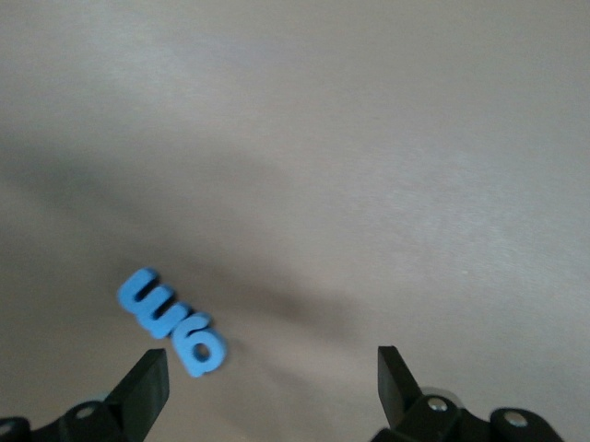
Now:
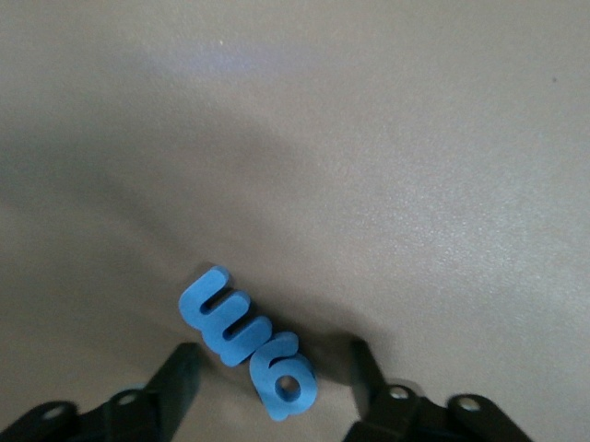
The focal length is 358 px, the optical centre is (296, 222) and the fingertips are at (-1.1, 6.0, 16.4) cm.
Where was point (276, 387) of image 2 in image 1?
[192, 352]
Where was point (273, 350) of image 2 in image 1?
[189, 325]
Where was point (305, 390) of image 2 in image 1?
[215, 353]
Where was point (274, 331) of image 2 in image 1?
[190, 310]
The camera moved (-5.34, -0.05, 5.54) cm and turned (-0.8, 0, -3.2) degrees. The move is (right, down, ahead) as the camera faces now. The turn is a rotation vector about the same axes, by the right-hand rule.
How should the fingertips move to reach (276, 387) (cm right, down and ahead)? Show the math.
In image 1: (192, 352)
Lens distortion: small
Without the rotation = (192, 352) rotated by (0.8, 0, 3.2) degrees = (186, 340)
Parallax in x = 186 - 276 = -90 px
Pixels from centre = 186 - 296 = -110 px
Depth = (focal length * move right - pixels from centre * move ahead) / parallax = (358 * (-5.34) - (-110) * 5.54) / (-90) = (-1911.72 - (-609.4)) / (-90) = -1302.32 / (-90) = 14.5 cm
Right of the camera = (x - centre x) * depth / focal length = (276 - 296) * 14.5 / 358 = -0.8 cm
Down from the camera = (y - centre y) * depth / focal length = (387 - 222) * 14.5 / 358 = 6.7 cm
From the fingertips = (right, down, depth) - fingertips = (-0.8, 6.7, 14.5) - (-1.1, 6.0, 16.4) = (0.3, 0.7, -1.9) cm
Between the fingers? yes
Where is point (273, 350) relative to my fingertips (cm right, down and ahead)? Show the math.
In image 1: (189, 325)
Lens distortion: small
Without the rotation = (189, 325) rotated by (0.8, 0, 3.2) degrees = (184, 314)
Parallax in x = 184 - 273 = -89 px
Pixels from centre = 184 - 296 = -112 px
Depth = (focal length * move right - pixels from centre * move ahead) / parallax = (358 * (-5.34) - (-112) * 5.54) / (-89) = (-1911.72 - (-620.48)) / (-89) = -1291.24 / (-89) = 14.5 cm
Right of the camera = (x - centre x) * depth / focal length = (273 - 296) * 14.5 / 358 = -0.9 cm
Down from the camera = (y - centre y) * depth / focal length = (350 - 222) * 14.5 / 358 = 5.2 cm
From the fingertips = (right, down, depth) - fingertips = (-0.9, 5.2, 14.5) - (-1.1, 6.0, 16.4) = (0.2, -0.8, -1.9) cm
Between the fingers? yes
